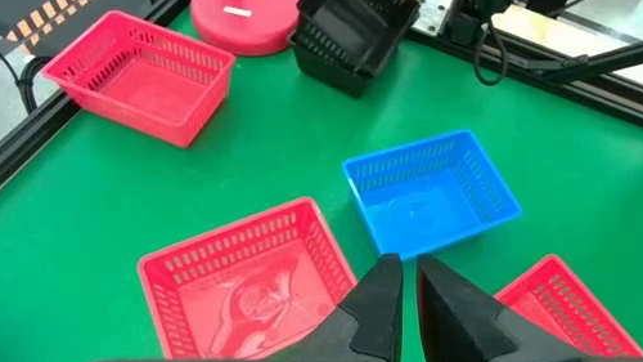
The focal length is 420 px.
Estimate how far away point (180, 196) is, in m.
0.423
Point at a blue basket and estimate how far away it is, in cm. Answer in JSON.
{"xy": [432, 193], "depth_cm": 46.8}
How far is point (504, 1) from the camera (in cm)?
51.9
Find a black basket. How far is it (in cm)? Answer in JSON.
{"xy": [358, 7], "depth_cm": 56.4}
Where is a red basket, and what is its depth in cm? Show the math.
Position in the image: (140, 74)
Edge pixels: (119, 122), (157, 25)
Apparent size = √((157 − 119)² + (122 − 25)²) = 104 px
Real size ≈ 11.6 cm
Depth = focal length × real size ÷ apparent size = 420 × 11.6 ÷ 104 = 46.8 cm
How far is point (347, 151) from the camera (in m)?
0.482
